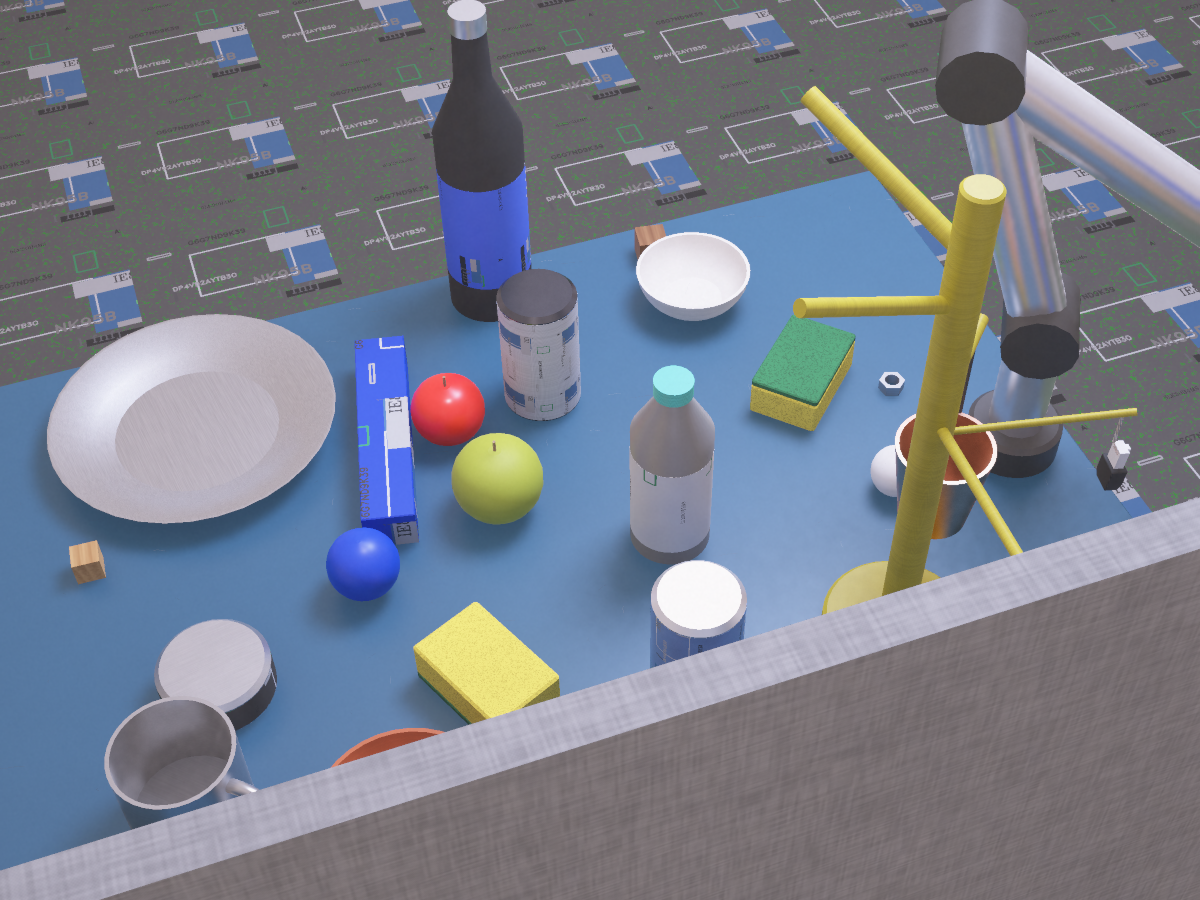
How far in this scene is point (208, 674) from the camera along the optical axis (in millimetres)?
1177

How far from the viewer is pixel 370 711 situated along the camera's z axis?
1.195 m

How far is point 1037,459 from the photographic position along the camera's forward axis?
1316mm

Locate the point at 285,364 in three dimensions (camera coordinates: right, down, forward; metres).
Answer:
(-0.275, -0.075, 1.417)

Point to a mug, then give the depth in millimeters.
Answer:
(175, 760), 1164 millimeters

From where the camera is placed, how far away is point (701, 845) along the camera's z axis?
0.596 meters

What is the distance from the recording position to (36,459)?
53.79 inches

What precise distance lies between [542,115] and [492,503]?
1.894m

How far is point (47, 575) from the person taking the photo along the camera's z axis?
1.284 meters

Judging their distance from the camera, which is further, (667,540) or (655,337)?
(655,337)

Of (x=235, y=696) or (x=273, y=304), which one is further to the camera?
(x=273, y=304)

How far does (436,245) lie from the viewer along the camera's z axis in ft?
9.176

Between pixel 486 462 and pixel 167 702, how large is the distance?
307 mm

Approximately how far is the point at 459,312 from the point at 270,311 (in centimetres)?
128.9

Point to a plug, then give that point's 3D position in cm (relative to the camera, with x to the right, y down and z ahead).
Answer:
(1113, 466), at (33.6, 1.1, 105.9)

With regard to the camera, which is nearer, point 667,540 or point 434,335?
point 667,540

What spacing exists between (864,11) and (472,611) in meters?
2.360

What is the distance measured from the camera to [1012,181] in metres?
1.134

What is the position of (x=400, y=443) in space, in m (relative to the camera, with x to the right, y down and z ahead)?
(-0.163, -0.005, 1.323)
